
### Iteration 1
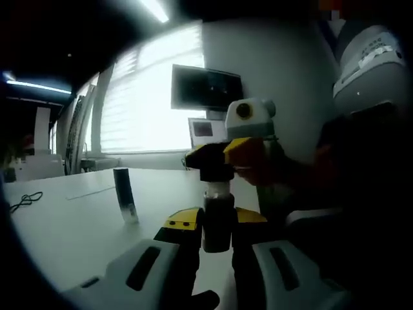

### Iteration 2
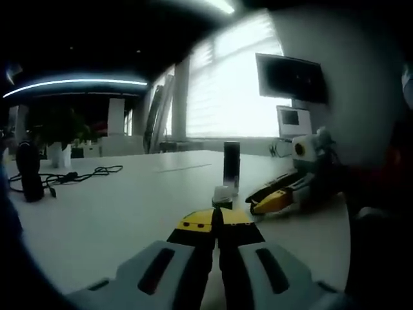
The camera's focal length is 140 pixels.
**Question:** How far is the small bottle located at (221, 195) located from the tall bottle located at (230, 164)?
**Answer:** 14 cm.

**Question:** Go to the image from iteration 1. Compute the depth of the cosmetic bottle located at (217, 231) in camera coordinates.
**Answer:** 10 cm.

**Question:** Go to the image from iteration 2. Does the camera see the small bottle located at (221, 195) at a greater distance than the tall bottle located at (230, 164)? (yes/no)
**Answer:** No.

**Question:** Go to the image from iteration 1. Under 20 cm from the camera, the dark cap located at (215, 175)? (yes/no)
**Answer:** Yes.

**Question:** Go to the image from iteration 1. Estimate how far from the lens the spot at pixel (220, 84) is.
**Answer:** 101 cm.

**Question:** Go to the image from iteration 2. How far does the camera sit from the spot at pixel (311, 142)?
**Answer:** 19 cm.

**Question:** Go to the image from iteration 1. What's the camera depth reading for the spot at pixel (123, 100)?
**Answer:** 151 cm.

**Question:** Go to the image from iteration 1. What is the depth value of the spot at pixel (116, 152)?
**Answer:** 155 cm.

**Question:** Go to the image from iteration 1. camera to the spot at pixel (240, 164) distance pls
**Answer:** 10 cm.

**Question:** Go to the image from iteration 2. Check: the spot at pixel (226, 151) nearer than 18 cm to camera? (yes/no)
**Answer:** No.

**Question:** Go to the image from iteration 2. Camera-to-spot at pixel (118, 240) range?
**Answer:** 13 cm.

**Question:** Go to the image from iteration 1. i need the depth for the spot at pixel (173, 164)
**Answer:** 135 cm.

